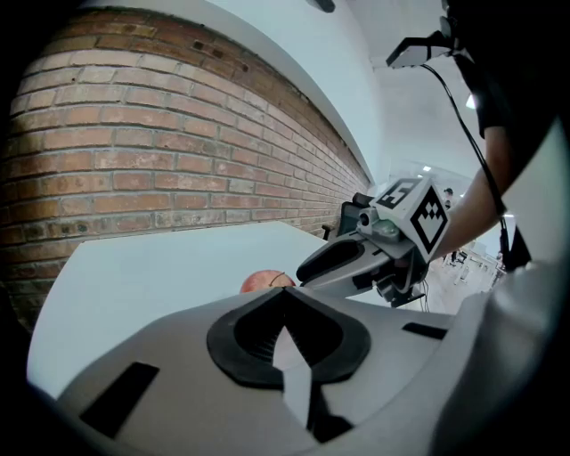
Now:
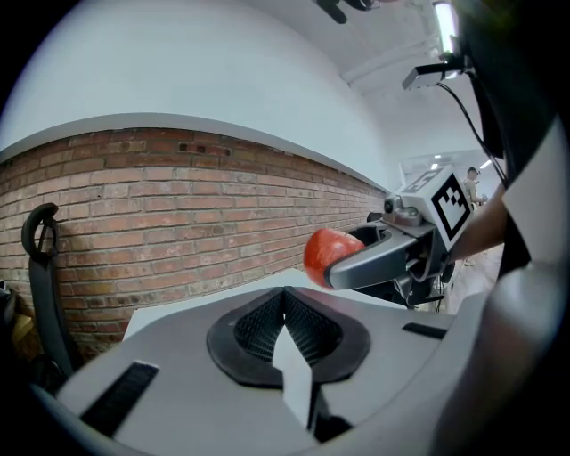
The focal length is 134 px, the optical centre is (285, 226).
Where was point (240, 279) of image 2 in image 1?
[222, 218]
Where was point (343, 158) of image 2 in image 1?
[352, 127]
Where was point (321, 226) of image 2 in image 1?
[314, 188]
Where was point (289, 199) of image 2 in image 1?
[293, 146]
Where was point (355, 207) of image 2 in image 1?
[345, 183]
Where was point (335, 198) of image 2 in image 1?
[332, 165]
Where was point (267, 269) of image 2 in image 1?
[254, 214]
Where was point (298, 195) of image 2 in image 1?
[302, 145]
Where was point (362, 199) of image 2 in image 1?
[352, 179]
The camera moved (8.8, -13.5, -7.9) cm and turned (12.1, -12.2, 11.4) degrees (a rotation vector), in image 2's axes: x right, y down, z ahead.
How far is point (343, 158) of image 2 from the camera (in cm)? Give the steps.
Match in image 1: (352, 127)
Lens distortion: too large to triangulate
Depth ≈ 90.1 cm
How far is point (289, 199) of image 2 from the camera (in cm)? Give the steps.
Match in image 1: (293, 146)
Lens distortion: too large to triangulate
Depth ≈ 76.2 cm
